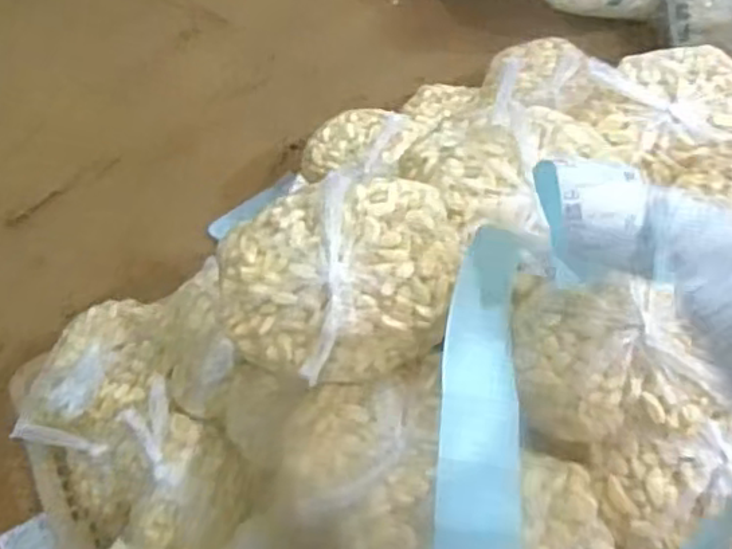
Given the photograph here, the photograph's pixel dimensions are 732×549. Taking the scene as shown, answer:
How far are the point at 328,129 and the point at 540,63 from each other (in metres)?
0.35

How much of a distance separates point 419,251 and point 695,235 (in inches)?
9.42

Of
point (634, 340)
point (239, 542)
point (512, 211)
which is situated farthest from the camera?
point (239, 542)

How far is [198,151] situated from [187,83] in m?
0.13

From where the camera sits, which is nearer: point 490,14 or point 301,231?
point 301,231

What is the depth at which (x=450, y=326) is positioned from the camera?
706mm

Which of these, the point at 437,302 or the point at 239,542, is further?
the point at 239,542

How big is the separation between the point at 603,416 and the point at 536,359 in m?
0.07

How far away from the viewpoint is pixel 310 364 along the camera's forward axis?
2.343ft

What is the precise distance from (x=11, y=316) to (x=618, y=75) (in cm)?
100.3

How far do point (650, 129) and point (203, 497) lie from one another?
67.3 centimetres

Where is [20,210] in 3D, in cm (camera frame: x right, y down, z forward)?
(-57.0, -11.5, 132.7)

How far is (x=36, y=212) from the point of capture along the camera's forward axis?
1334 millimetres

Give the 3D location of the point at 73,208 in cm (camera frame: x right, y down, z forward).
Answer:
(-48.9, -11.8, 133.4)

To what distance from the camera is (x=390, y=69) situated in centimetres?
138.1

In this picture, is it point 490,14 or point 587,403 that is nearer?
point 587,403

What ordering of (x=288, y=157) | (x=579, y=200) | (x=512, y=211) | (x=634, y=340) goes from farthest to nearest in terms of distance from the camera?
1. (x=288, y=157)
2. (x=512, y=211)
3. (x=634, y=340)
4. (x=579, y=200)

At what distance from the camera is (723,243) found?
1.846 feet

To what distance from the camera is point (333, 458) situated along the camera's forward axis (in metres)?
0.75

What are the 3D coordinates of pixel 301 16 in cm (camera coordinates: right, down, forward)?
(-12.0, -48.5, 140.2)

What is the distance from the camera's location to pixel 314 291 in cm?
72.0

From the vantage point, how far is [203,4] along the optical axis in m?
1.40

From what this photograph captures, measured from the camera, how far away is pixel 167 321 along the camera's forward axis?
3.307 feet
